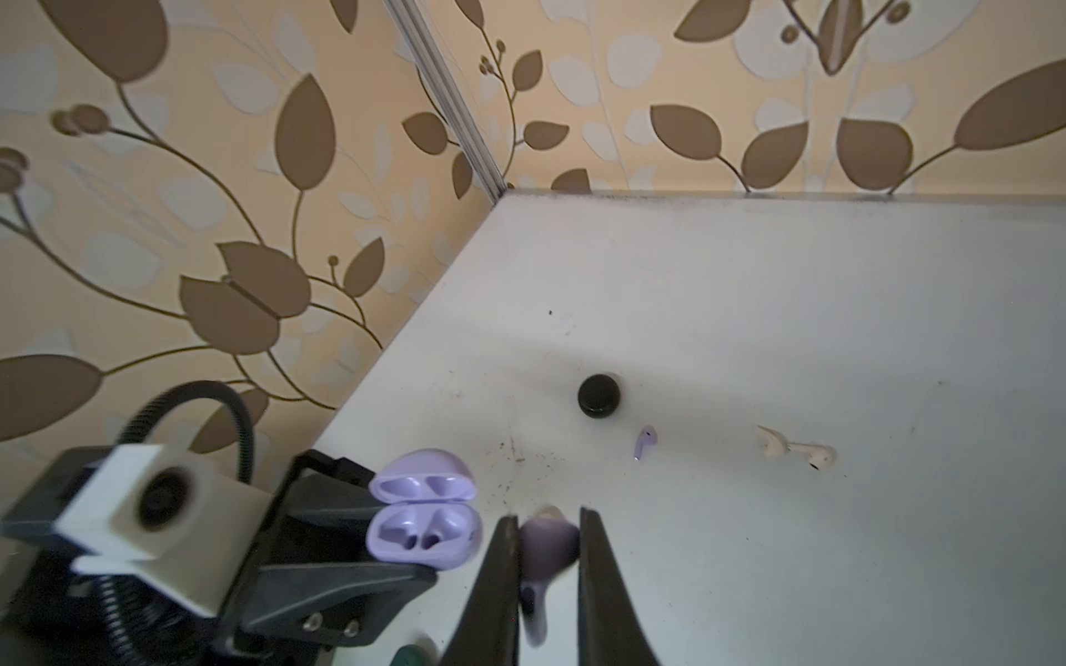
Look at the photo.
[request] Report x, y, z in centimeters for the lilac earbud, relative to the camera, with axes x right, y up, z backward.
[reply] (0.0, -5.0, -8.8)
